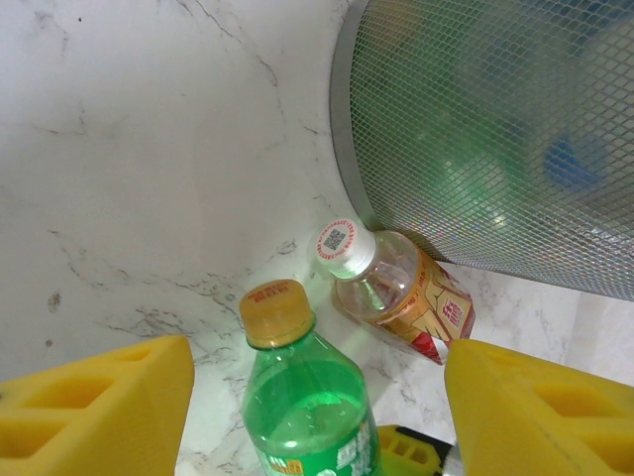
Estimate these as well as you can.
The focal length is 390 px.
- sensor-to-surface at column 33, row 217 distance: 14 cm
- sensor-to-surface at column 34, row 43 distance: 14 cm
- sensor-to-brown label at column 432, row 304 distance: 23 cm
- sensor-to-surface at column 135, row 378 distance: 7 cm
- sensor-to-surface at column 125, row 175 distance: 16 cm
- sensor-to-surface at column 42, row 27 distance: 14 cm
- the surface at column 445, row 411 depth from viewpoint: 37 cm
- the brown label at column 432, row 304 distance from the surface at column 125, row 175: 18 cm
